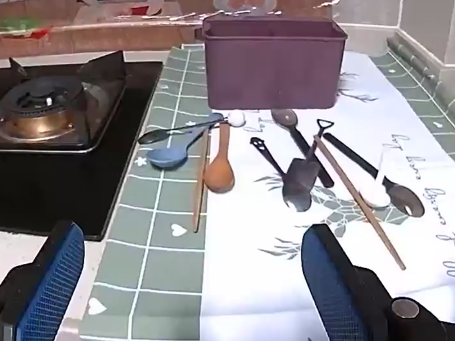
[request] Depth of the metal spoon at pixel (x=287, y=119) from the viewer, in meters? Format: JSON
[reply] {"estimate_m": 0.503}
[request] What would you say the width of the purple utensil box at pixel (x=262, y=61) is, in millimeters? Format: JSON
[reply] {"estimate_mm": 182}
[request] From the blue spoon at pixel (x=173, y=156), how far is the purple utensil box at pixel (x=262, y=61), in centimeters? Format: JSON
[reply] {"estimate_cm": 17.2}
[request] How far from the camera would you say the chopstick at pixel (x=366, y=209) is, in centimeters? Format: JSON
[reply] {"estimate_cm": 34.7}
